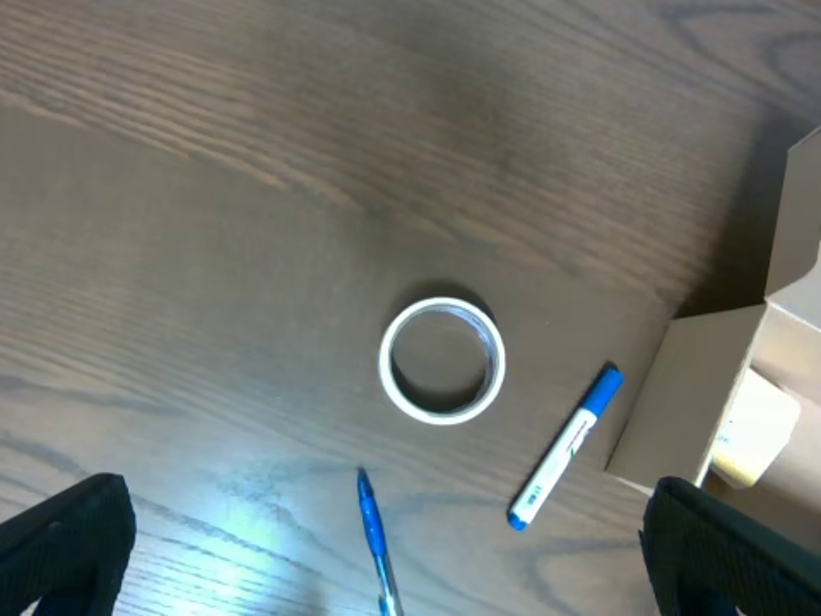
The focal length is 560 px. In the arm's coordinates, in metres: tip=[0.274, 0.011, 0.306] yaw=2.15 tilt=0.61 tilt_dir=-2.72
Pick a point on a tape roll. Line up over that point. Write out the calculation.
Tape roll: at (454, 307)
Going straight down, the gripper lands at: (333, 415)
Offset right in the picture ≈ 0.086 m
Offset up in the picture ≈ 0.080 m
Picture right, in the arm's axes = (cos(yaw), sin(yaw)) = (cos(2.15), sin(2.15)) = (-0.547, 0.837)
Picture up, in the arm's axes = (-sin(yaw), cos(yaw)) = (-0.837, -0.547)
Move = offset right * picture right + offset up * picture up = 0.086 * (-0.547, 0.837) + 0.080 * (-0.837, -0.547) = (-0.114, 0.028) m
Target = tip + move = (0.274, 0.011) + (-0.114, 0.028) = (0.160, 0.039) m
Length of the move = sqrt((-0.114)^2 + 0.028^2) = 0.117 m
Lined up before moving (within 0.02 m)? 0.117 >= 0.02, so no
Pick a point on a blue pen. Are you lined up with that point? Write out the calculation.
Blue pen: at (370, 512)
Going straight down, the gripper lands at: (333, 415)
Offset right in the picture ≈ 0.027 m
Offset up in the picture ≈ -0.068 m
Picture right, in the arm's axes = (cos(yaw), sin(yaw)) = (cos(2.15), sin(2.15)) = (-0.547, 0.837)
Picture up, in the arm's axes = (-sin(yaw), cos(yaw)) = (-0.837, -0.547)
Move = offset right * picture right + offset up * picture up = 0.027 * (-0.547, 0.837) + (-0.068) * (-0.837, -0.547) = (0.042, 0.060) m
Target = tip + move = (0.274, 0.011) + (0.042, 0.060) = (0.316, 0.071) m
Length of the move = sqrt(0.042^2 + 0.060^2) = 0.073 m
Lined up (within 0.02 m)? 0.073 >= 0.02, so no
